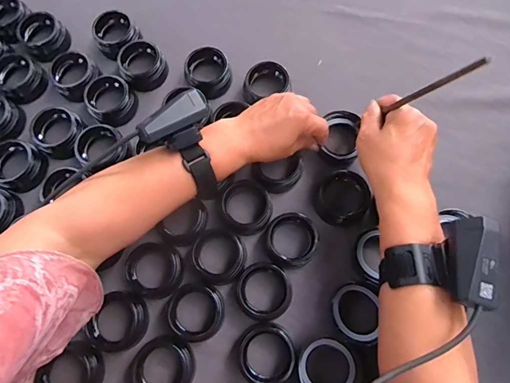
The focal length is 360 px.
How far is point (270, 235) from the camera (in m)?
0.428
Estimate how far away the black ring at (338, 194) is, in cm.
45.6
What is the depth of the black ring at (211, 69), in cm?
50.9
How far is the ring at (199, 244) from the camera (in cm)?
43.6
